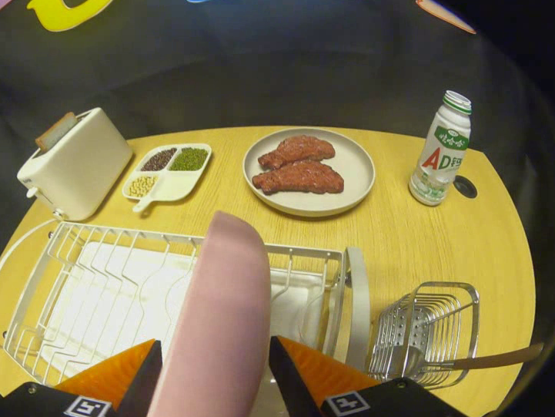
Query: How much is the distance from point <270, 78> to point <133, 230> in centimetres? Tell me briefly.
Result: Straight-line distance, point <270, 78> to point <133, 230>: 43.4 centimetres.
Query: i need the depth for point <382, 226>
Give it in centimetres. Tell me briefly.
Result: The camera sees point <382, 226> at a depth of 31.4 centimetres.
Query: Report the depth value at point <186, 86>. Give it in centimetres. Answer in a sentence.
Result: From the look of it, point <186, 86> is 48.3 centimetres from the camera.
